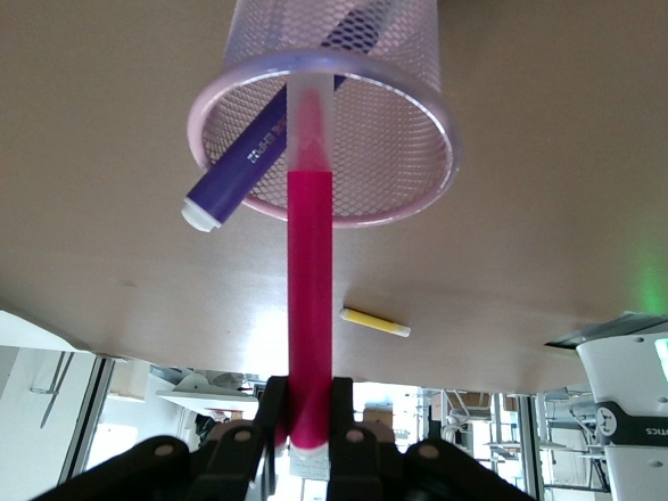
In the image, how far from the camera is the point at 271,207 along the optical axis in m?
0.179

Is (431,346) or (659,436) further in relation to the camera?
(431,346)

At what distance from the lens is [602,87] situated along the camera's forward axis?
22.6 cm

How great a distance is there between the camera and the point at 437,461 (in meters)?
0.105

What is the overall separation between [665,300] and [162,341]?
88.0cm

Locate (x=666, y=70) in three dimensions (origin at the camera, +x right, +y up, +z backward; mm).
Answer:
(166, 90, -213)

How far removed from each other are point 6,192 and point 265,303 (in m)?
0.332

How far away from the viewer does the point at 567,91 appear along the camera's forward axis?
231 millimetres

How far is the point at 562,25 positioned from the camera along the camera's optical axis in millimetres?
196

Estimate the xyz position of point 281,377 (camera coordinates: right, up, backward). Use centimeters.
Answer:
(-1.8, -4.4, -15.4)

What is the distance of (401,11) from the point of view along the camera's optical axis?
137mm

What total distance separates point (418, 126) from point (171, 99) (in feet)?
0.565

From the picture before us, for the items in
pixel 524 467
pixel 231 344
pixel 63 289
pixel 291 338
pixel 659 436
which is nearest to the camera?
pixel 291 338

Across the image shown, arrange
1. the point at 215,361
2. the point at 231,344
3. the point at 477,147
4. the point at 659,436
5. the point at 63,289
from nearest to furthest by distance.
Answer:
the point at 477,147 < the point at 659,436 < the point at 63,289 < the point at 231,344 < the point at 215,361

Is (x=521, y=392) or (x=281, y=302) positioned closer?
(x=281, y=302)

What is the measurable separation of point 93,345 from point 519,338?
0.953 meters

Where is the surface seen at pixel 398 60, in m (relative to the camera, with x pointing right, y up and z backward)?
(0.019, 0.056, -0.128)

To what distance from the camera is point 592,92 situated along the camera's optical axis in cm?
23.1

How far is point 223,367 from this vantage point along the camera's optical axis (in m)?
1.208

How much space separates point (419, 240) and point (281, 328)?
1.345 feet

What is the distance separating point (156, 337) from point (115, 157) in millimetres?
665

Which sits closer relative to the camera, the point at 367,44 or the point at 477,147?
the point at 367,44

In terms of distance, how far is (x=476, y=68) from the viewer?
22.3 centimetres
